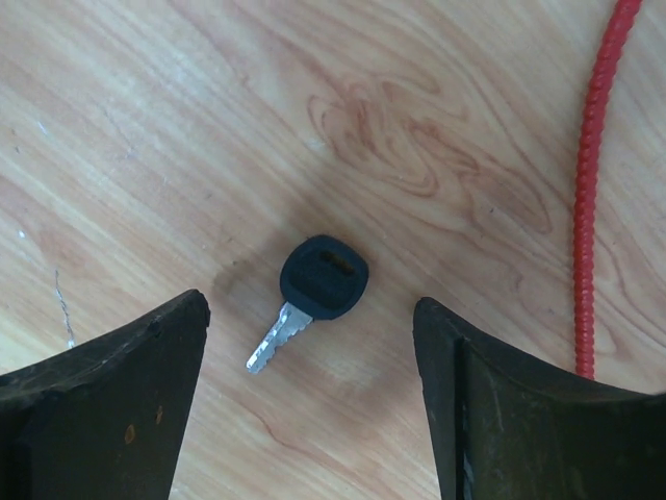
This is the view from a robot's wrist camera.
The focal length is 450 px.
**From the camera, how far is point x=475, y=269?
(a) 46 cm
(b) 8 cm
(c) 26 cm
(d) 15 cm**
(d) 15 cm

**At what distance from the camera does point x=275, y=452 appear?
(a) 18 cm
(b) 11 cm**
(a) 18 cm

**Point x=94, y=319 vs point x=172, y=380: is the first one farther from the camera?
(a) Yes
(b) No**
(a) Yes

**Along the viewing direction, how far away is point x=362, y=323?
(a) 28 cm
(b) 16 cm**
(b) 16 cm

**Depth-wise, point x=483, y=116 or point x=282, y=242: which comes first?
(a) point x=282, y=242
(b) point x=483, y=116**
(b) point x=483, y=116

